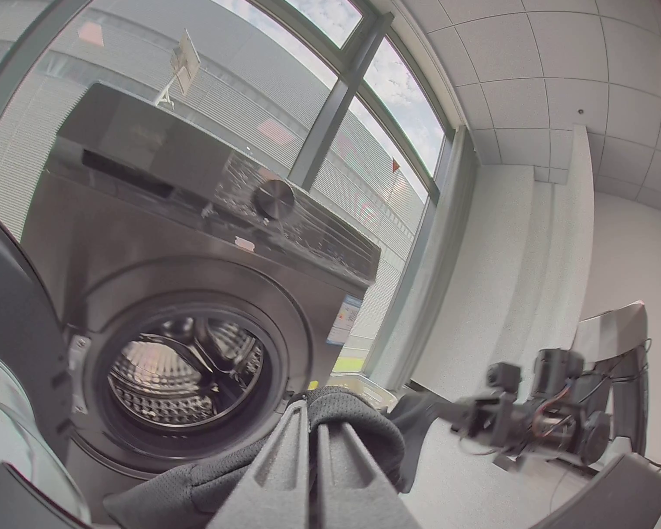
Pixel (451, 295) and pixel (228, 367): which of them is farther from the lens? pixel (451, 295)
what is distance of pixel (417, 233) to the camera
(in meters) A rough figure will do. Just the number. 2.1
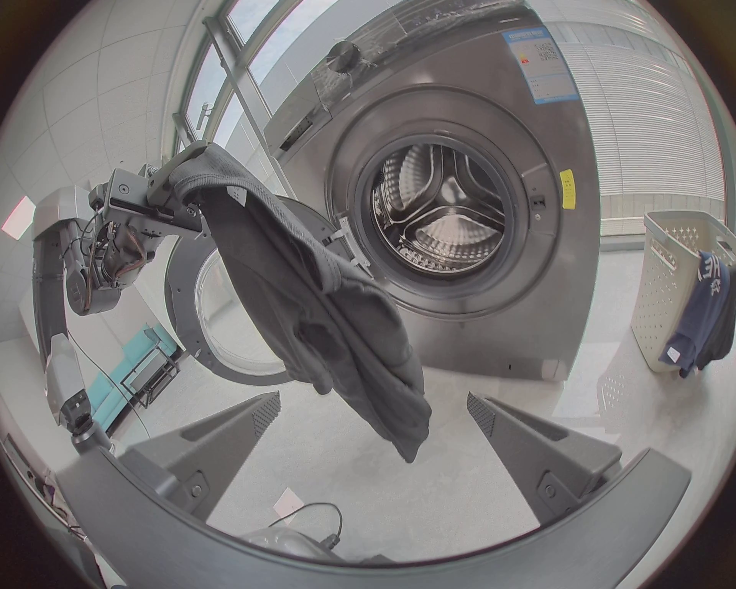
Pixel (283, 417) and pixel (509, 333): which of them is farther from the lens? pixel (283, 417)
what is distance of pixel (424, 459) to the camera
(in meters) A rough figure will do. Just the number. 0.4
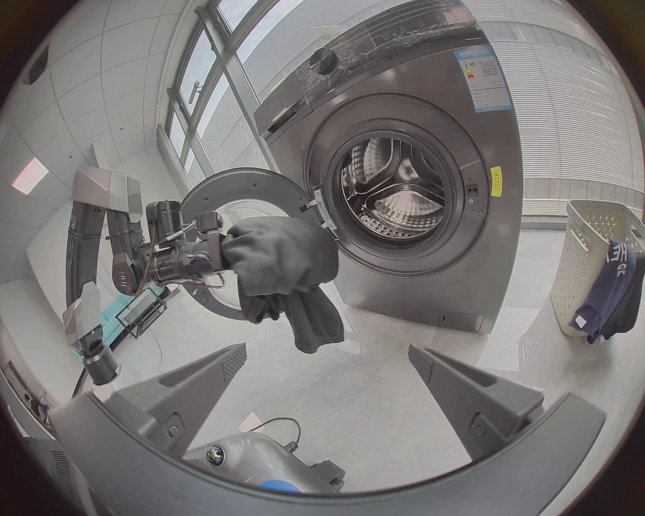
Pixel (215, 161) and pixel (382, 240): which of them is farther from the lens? pixel (215, 161)
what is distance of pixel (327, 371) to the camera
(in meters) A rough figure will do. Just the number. 0.6
